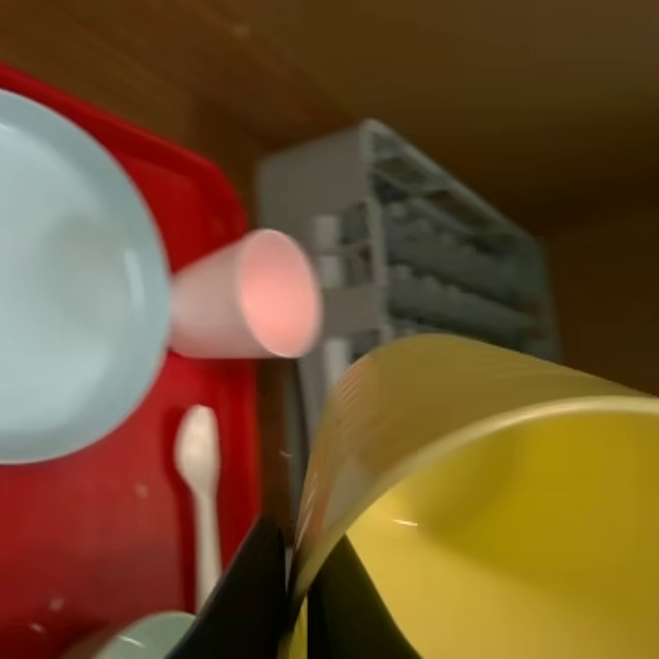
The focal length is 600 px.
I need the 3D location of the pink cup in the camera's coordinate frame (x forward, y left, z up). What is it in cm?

(32.0, 3.0, 1.2)

